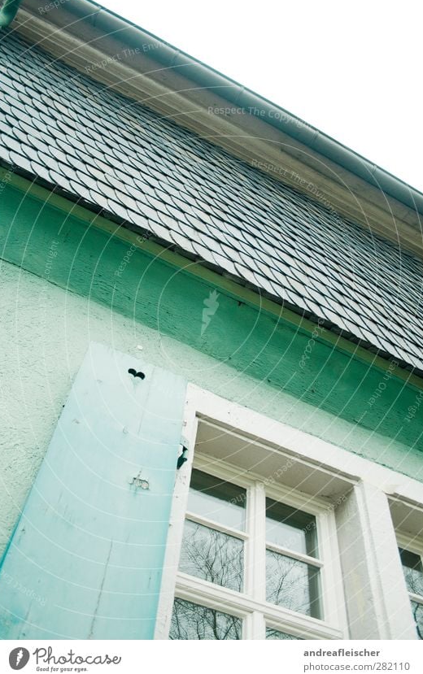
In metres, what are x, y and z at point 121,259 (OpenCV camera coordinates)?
(-0.49, -0.42, 2.98)

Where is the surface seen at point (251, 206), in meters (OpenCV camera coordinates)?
(0.33, -1.07, 4.46)

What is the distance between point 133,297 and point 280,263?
1.22m

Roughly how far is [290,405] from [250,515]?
64 cm

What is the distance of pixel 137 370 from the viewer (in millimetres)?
2417

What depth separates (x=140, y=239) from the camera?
297cm

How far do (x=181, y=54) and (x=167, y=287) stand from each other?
3.46m

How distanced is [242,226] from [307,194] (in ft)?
8.10

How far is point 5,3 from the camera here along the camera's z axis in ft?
15.6

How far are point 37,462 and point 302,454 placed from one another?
1.32 meters

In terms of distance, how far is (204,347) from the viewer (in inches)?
116

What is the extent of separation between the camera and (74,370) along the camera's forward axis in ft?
7.81

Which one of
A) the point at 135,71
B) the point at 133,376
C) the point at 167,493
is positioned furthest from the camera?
the point at 135,71

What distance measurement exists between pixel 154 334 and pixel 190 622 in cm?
134

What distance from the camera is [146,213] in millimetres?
3076

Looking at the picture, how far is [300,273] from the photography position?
375cm

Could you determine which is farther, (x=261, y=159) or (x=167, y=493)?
(x=261, y=159)

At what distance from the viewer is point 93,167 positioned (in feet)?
10.8

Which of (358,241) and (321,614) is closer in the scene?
(321,614)

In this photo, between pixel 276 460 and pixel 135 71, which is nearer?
pixel 276 460

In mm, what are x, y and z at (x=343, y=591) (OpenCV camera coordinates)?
(611, 1177, 2527)

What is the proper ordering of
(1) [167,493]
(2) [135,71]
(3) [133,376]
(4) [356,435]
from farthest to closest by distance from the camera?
(2) [135,71] → (4) [356,435] → (3) [133,376] → (1) [167,493]

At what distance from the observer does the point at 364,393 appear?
3300 mm
